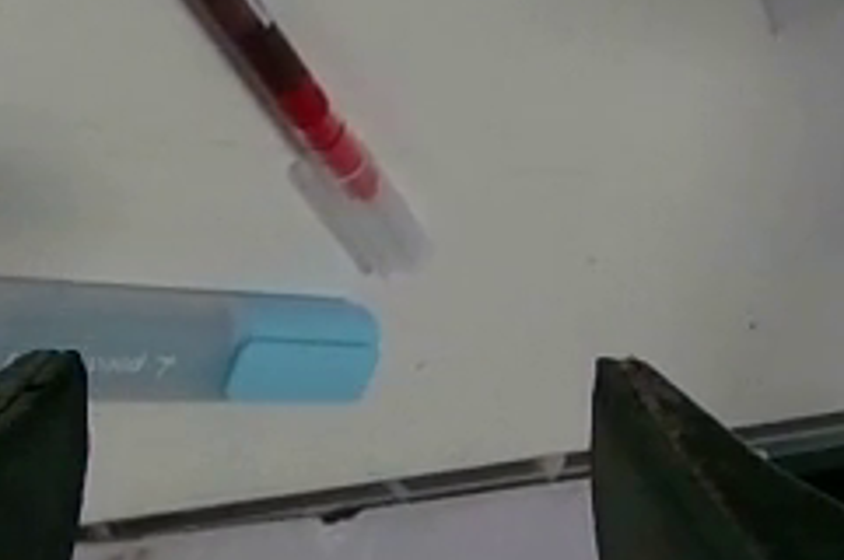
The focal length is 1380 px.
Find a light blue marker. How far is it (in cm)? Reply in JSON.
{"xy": [120, 334], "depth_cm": 26.6}
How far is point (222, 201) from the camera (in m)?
0.280
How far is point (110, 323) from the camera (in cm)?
26.5
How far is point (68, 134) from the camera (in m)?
0.247
